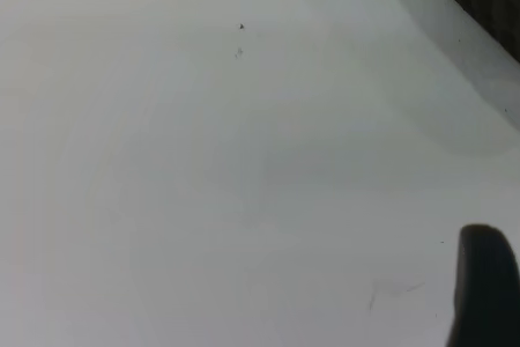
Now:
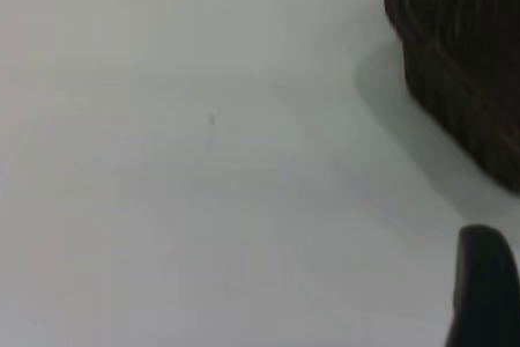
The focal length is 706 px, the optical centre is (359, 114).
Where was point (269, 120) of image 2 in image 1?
[299, 25]
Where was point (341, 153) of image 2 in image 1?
[377, 58]
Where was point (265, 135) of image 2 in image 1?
[295, 40]
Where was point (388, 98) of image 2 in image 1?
[427, 0]
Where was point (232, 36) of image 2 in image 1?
out of view
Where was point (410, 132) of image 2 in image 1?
[451, 35]
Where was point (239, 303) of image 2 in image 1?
[272, 212]
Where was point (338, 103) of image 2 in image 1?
[372, 6]
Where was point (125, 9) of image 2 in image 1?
out of view
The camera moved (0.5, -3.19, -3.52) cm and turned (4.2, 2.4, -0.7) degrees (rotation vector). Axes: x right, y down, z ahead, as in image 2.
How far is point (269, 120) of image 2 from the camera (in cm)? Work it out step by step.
Match in image 1: (299, 25)
Lens distortion: small
Without the rotation = (299, 25) rotated by (-4.2, -2.4, 0.7) degrees = (270, 76)
Parallax in y = 76 - 120 = -44 px
Pixels from centre = 76 - 114 = -38 px
Depth = (focal length × move down - pixels from centre × move ahead) / parallax = (706 × (-3.19) - (-38) × (-3.52)) / (-44) = (-2252.14 - 133.76) / (-44) = -2385.9 / (-44) = 54.2 cm
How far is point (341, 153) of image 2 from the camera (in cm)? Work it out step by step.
Match in image 1: (377, 58)
Lens distortion: small
Without the rotation = (377, 58) rotated by (-4.2, -2.4, 0.7) degrees = (348, 110)
Parallax in y = 110 - 153 = -43 px
Pixels from centre = 110 - 114 = -4 px
Depth = (focal length × move down - pixels from centre × move ahead) / parallax = (706 × (-3.19) - (-4) × (-3.52)) / (-43) = (-2252.14 - 14.08) / (-43) = -2266.22 / (-43) = 52.7 cm
